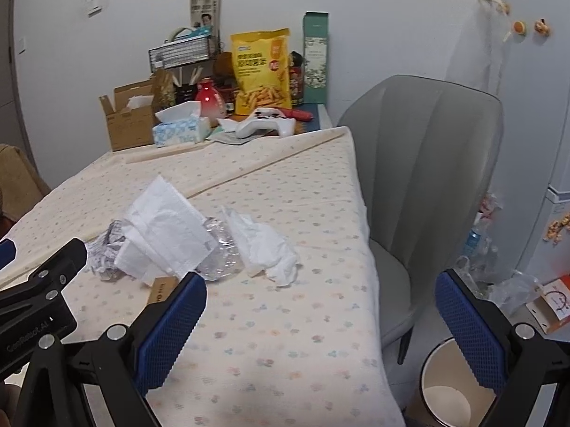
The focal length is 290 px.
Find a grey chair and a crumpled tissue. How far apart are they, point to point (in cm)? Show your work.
Grey chair: pixel (418, 168), depth ≈ 67.6 cm
Crumpled tissue: pixel (268, 248), depth ≈ 30.3 cm
Offset in the image plane ≈ 31.9 cm
Depth offset = 67.6 - 30.3 = 37.3 cm
Straight-line distance = √(offset in the image plane² + depth offset²) = √(31.9² + 37.3²) = 49.1 cm
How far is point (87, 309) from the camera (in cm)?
23.0
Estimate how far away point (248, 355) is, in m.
0.21
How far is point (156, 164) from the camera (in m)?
0.58
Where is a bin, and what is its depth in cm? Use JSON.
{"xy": [453, 398], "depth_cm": 56.4}
